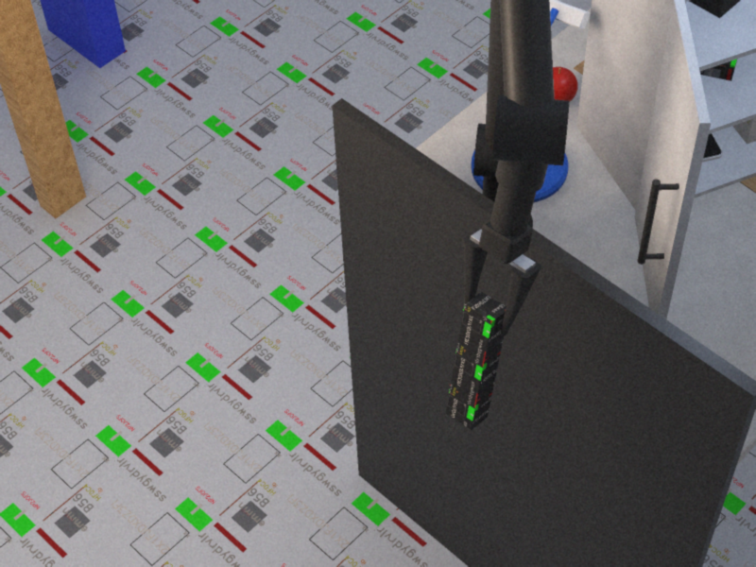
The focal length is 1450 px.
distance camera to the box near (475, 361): 190 cm
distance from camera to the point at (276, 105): 359 cm
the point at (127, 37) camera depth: 375 cm
